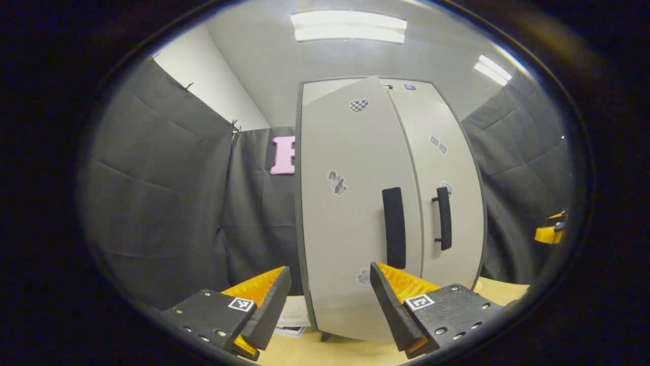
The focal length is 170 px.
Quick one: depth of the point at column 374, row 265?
13.0 centimeters

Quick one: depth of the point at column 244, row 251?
65.2 centimeters

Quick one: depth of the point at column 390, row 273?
11.0 centimeters

